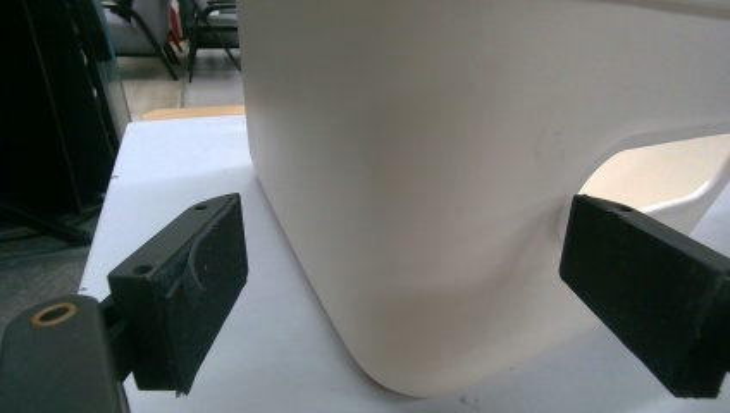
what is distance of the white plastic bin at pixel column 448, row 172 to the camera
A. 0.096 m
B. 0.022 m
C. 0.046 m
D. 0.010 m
A

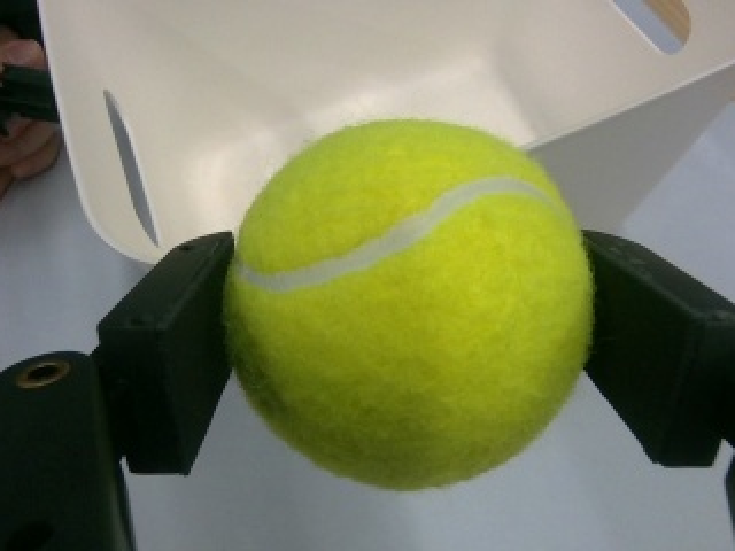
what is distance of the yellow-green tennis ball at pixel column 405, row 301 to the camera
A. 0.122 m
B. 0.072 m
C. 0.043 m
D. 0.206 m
B

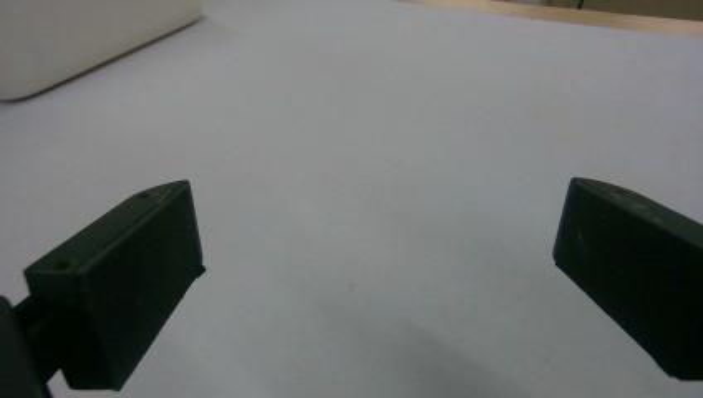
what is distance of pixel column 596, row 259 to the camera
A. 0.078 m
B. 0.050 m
A

